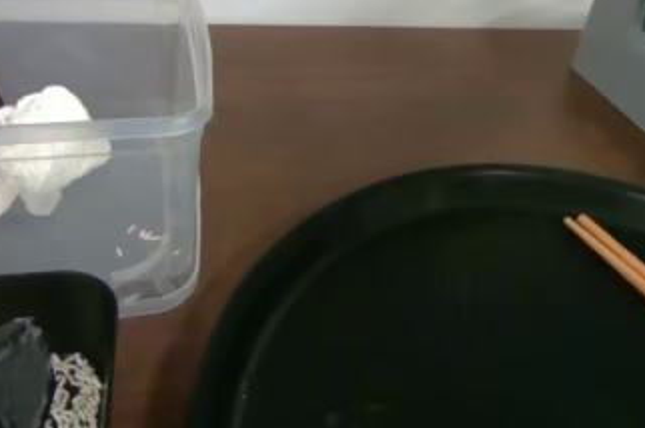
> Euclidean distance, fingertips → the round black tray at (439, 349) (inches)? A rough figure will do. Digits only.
9
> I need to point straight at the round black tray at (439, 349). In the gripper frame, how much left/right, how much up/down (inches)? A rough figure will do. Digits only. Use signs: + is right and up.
[1, -7]
